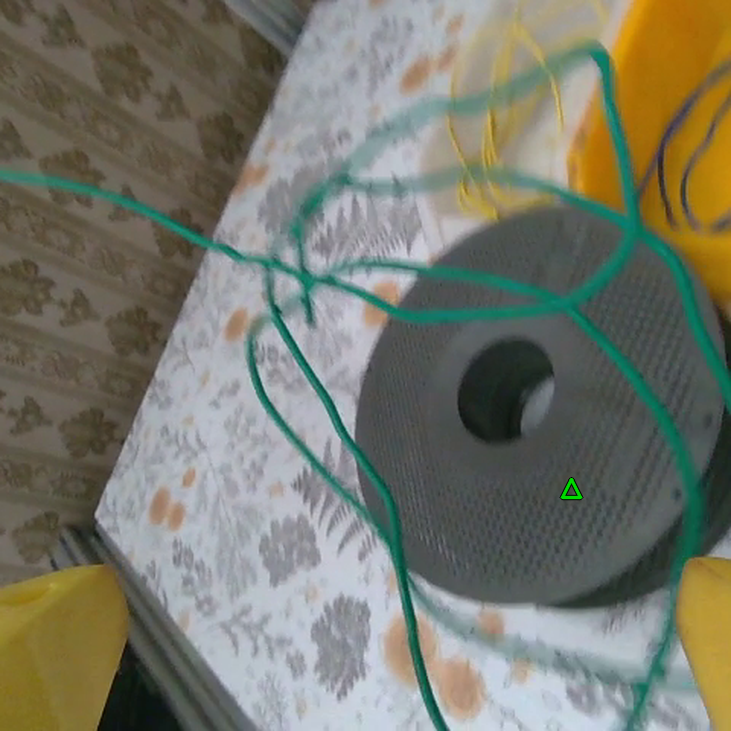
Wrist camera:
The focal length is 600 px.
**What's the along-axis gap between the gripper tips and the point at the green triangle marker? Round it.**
13 centimetres

